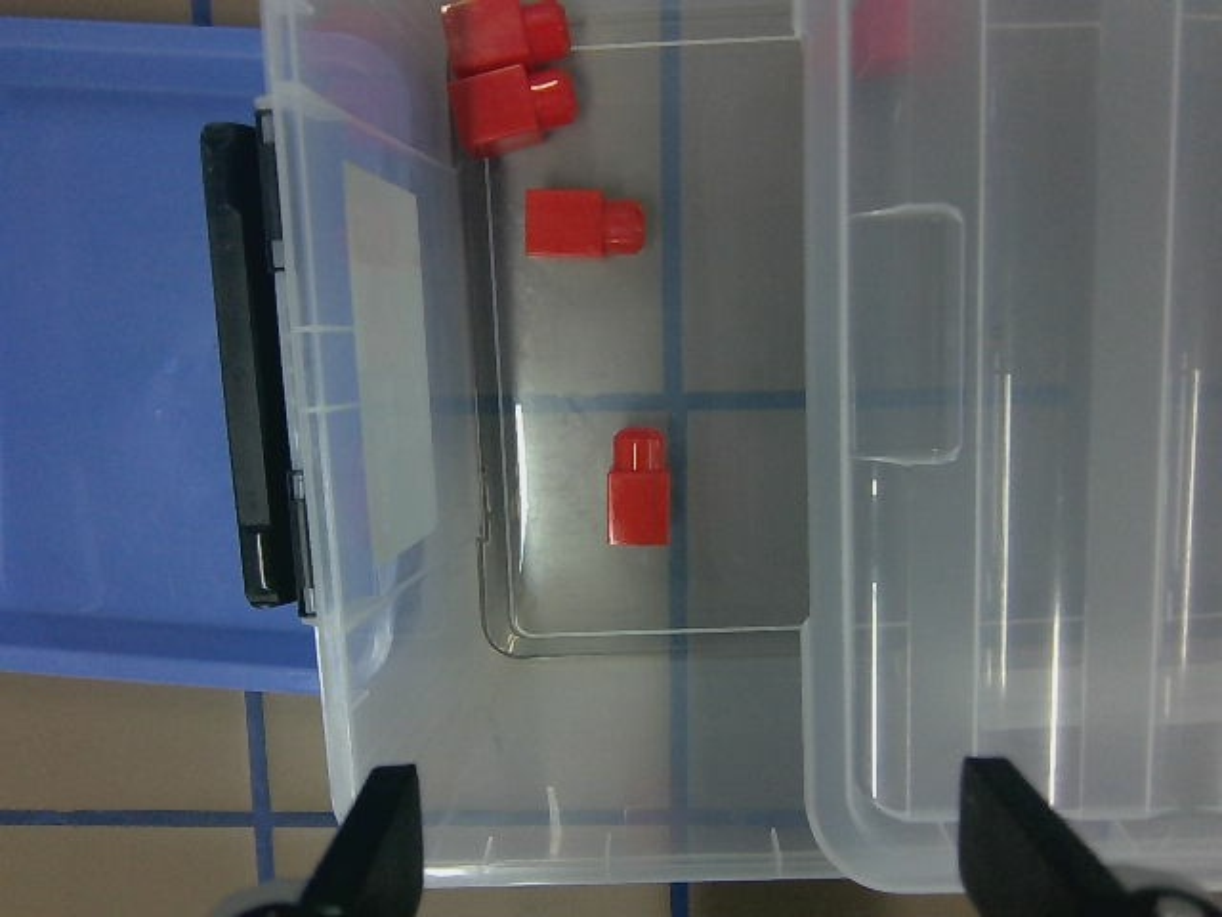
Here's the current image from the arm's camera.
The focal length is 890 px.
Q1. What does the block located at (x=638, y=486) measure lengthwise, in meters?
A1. 0.058 m, roughly.

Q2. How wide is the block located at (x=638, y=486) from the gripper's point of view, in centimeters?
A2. Looks like 3.1 cm.

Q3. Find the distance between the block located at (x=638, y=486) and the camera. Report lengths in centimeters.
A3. The camera is 43.5 cm from the block located at (x=638, y=486).

